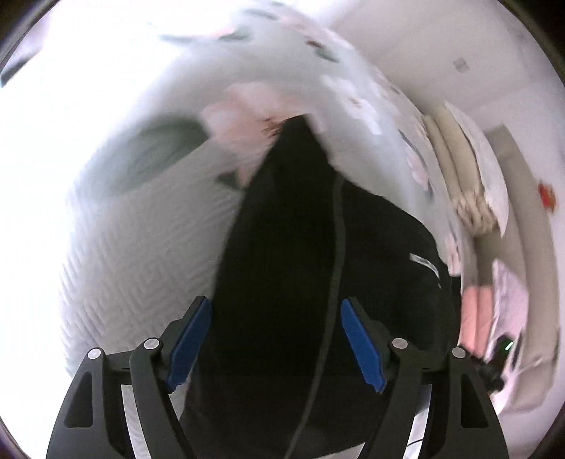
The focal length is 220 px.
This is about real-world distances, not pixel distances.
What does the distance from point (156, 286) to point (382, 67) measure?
2071 mm

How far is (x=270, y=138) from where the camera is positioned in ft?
0.814

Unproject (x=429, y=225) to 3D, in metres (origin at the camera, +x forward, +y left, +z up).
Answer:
(0.485, -0.407, 0.042)

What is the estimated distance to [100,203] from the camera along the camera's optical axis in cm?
13.6

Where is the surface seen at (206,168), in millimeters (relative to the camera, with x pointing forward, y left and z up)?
(195, 70, 70)

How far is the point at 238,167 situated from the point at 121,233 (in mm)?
132

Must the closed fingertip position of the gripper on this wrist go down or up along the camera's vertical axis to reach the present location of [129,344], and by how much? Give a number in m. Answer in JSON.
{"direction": "down", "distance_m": 0.045}

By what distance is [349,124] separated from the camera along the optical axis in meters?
0.373

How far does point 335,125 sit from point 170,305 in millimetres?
367

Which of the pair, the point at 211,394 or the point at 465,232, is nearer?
the point at 211,394

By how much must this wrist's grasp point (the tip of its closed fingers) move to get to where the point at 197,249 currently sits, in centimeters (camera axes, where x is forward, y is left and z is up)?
(4.6, 6.8, 2.8)

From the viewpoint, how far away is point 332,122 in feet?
1.105

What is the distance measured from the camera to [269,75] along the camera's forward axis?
28.7 cm

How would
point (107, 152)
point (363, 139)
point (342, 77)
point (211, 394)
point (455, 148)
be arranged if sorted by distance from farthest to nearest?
point (455, 148) > point (342, 77) > point (363, 139) > point (107, 152) > point (211, 394)

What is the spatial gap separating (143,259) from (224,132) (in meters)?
0.156

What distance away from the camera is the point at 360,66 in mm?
601

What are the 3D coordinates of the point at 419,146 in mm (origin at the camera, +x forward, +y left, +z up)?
(665, -551, 373)

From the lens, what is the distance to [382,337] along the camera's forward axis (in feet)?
0.248

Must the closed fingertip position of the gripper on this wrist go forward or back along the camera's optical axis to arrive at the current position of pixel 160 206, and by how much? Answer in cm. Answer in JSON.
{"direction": "forward", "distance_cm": 3.5}

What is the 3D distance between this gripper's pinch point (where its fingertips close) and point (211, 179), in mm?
131

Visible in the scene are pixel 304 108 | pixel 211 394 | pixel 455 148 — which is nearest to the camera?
pixel 211 394

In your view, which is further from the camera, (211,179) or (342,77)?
(342,77)

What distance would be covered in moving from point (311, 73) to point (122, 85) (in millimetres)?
377

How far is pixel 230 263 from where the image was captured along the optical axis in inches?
6.17

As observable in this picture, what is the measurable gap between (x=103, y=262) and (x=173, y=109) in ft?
0.567

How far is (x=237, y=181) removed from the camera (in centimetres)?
21.1

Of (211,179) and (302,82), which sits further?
(302,82)
